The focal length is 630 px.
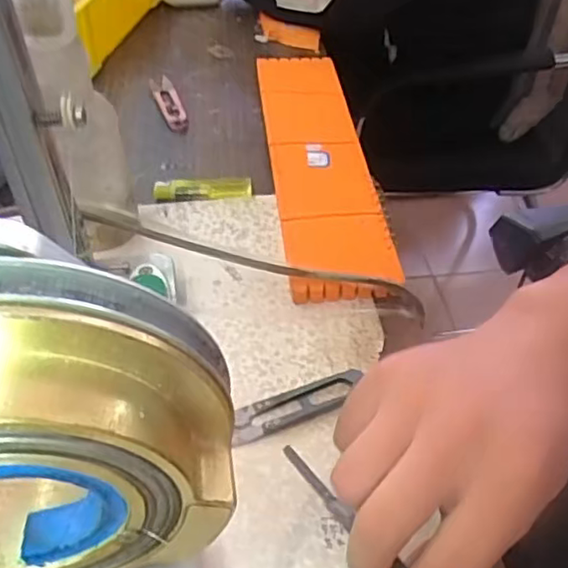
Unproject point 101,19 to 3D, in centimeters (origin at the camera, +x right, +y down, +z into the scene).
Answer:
(-20.3, -29.8, 73.1)

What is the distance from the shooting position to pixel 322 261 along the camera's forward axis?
1.427ft

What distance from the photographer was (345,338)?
0.415 m

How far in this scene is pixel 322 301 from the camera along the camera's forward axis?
43.7 centimetres

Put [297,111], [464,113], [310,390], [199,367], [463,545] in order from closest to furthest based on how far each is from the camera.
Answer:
1. [199,367]
2. [463,545]
3. [310,390]
4. [297,111]
5. [464,113]

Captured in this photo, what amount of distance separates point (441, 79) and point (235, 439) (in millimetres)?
702

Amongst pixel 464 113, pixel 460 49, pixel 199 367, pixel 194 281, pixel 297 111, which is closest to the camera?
pixel 199 367

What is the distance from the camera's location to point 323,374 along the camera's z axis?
1.299 feet

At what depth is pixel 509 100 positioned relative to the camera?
0.997 meters

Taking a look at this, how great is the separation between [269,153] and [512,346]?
33.9 centimetres

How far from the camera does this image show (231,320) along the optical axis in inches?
16.92

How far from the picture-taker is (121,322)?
0.541 ft

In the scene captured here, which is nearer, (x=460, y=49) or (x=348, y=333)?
(x=348, y=333)

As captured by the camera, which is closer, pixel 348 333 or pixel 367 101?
pixel 348 333

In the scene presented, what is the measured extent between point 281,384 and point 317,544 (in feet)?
0.337

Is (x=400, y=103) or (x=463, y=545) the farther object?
(x=400, y=103)

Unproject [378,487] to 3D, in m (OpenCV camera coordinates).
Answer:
(0.037, 0.079, 0.239)

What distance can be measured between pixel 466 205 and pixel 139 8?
1065 mm

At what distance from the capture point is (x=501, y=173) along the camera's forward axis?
0.997 meters

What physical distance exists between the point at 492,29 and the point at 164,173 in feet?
1.896

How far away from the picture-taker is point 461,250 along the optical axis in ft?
5.500

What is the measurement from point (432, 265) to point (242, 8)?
42.43 inches

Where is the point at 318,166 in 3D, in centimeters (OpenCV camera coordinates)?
(3.0, -10.0, 53.1)
